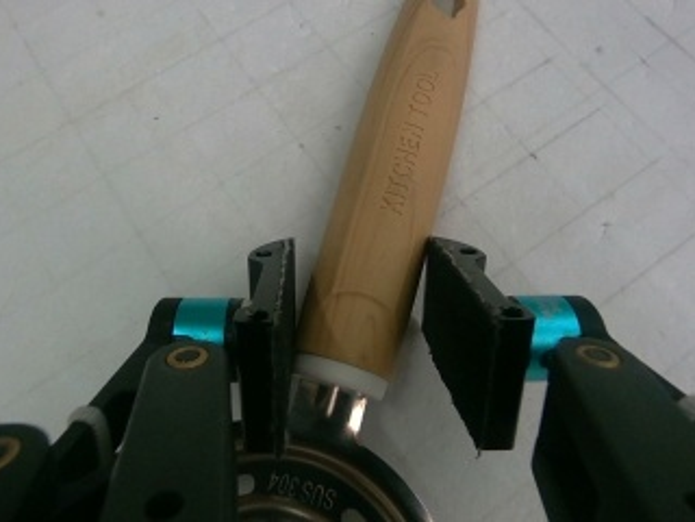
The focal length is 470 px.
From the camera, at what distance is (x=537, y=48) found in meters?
0.13

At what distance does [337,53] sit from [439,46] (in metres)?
0.03

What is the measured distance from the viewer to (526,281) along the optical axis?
11.3 centimetres

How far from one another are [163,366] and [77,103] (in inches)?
3.85

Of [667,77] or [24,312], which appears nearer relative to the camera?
[24,312]

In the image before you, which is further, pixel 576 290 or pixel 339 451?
pixel 576 290

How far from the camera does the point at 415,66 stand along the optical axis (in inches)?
4.40

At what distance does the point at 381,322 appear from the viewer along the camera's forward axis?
0.294 feet

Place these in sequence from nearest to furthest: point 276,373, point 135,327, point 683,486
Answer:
1. point 683,486
2. point 276,373
3. point 135,327

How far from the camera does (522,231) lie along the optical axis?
0.12 meters

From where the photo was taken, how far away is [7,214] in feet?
0.37

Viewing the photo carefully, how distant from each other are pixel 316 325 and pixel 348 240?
0.02m

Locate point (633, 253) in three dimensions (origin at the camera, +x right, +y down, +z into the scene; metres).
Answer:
(0.067, -0.002, 0.116)

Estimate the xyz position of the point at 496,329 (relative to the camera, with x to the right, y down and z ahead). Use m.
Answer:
(0.021, 0.010, 0.069)

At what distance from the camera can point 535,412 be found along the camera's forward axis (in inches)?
3.86

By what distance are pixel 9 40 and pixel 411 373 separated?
146mm

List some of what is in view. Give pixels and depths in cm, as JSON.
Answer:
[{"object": "kitchen utensil", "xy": [392, 205], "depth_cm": 9.2}]

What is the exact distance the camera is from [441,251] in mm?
87
